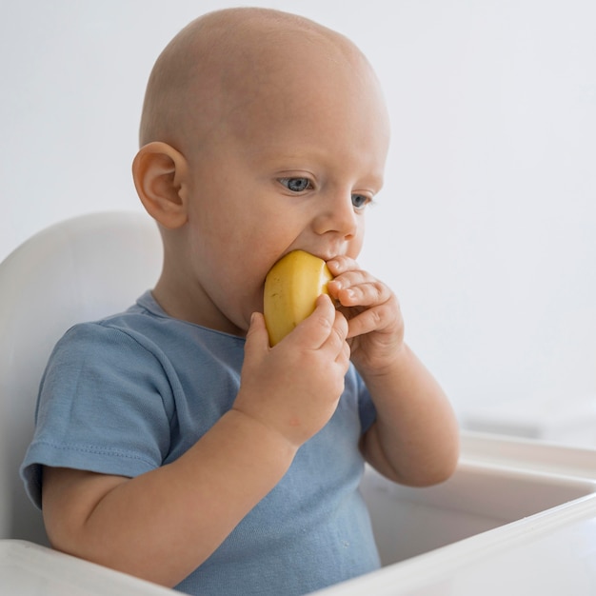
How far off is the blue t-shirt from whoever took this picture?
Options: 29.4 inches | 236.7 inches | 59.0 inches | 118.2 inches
29.4 inches
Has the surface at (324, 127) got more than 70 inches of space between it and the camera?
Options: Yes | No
No
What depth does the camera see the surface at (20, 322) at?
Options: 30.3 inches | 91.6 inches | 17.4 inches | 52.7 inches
30.3 inches
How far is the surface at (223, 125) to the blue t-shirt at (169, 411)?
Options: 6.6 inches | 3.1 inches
6.6 inches
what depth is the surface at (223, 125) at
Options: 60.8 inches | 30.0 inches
30.0 inches
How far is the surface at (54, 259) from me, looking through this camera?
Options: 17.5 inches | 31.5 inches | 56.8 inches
31.5 inches
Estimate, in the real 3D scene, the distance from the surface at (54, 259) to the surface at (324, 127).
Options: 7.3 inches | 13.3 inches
7.3 inches
